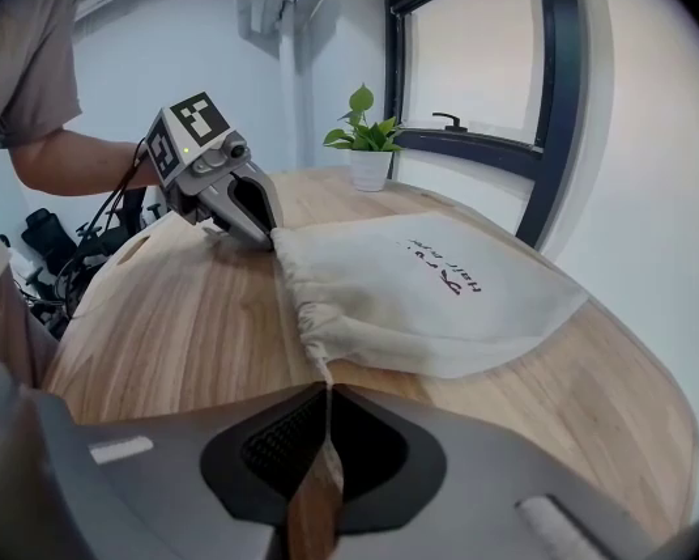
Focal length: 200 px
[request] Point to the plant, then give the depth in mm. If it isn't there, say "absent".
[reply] 366,144, 408 millimetres
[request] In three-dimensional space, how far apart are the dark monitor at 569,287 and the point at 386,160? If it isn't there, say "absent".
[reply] absent
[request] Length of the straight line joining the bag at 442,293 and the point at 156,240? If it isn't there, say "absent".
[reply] around 475 millimetres
